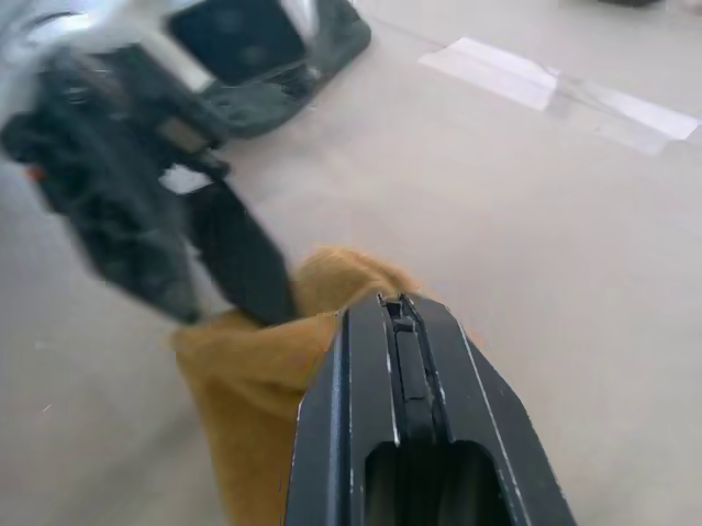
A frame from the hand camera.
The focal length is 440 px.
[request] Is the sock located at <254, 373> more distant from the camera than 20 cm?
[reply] no
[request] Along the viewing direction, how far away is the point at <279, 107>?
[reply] approx. 27.5 cm
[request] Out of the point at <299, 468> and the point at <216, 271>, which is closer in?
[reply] the point at <299, 468>
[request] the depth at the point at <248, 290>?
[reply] approx. 15.7 cm
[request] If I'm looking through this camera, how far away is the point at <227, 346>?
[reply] approx. 11.7 cm
